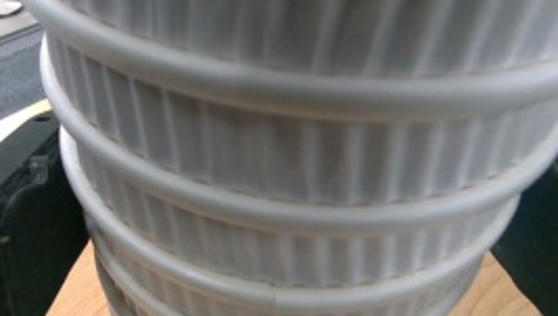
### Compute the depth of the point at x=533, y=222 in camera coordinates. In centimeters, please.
It's about 8.4 cm away.

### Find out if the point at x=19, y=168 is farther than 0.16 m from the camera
no

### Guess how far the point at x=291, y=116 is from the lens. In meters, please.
0.041 m.

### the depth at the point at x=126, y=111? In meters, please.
It's 0.045 m away.

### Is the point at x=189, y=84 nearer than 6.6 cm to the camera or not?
yes

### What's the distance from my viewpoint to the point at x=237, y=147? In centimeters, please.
Looks like 4.3 cm.

